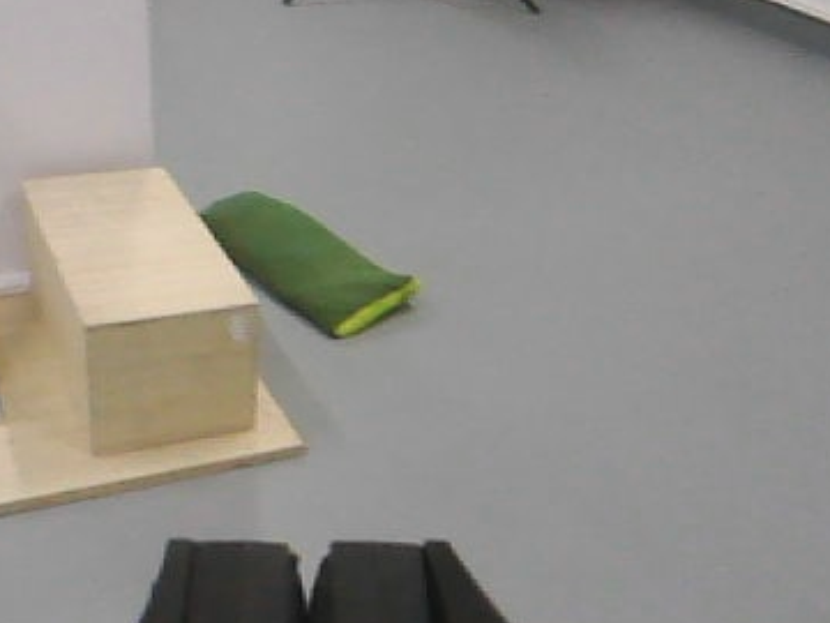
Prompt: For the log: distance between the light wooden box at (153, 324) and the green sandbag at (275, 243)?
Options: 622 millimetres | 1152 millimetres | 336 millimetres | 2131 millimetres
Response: 622 millimetres

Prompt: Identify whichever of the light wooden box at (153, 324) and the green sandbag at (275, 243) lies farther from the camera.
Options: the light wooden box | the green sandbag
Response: the green sandbag

